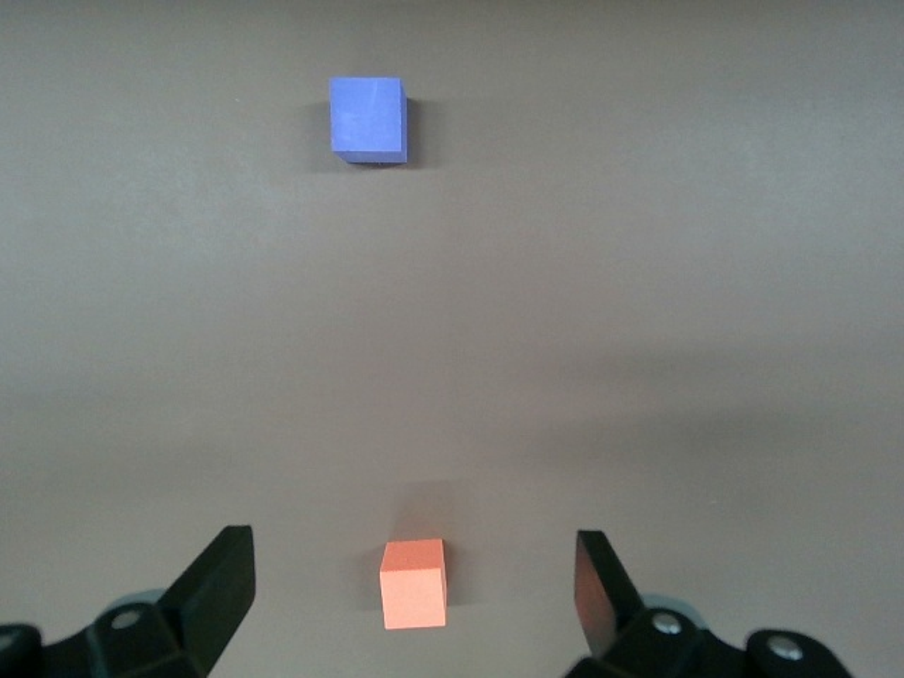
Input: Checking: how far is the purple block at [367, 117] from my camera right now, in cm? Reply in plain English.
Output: The camera sees the purple block at [367, 117] at a depth of 45.9 cm.
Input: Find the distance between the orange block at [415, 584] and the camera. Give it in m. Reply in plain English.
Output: From the viewpoint of this photo, the orange block at [415, 584] is 0.535 m away.
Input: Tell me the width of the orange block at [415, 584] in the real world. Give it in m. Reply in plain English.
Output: Width-wise, the orange block at [415, 584] comes in at 0.065 m.
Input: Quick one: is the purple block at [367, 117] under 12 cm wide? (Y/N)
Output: Y
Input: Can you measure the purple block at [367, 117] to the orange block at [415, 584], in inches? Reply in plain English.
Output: A string stretched from the purple block at [367, 117] to the orange block at [415, 584] would measure 17.1 in.
